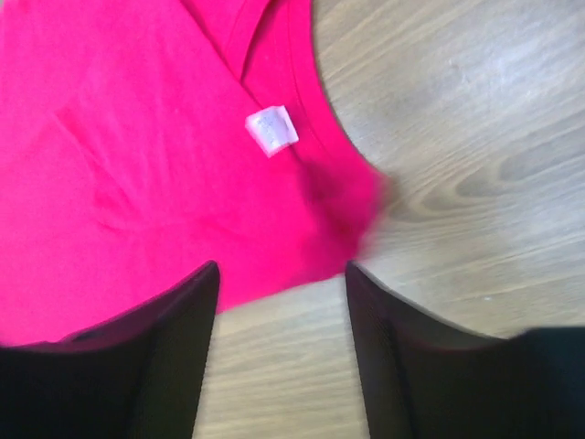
Q: Would the pink cloth located at <137, 178> require a move to the left to line up with the stationary gripper? (yes/no)
A: no
Q: Seen from the wrist camera, is moving the pink cloth located at <137, 178> toward the small white label a move to the right or to the left?
A: right
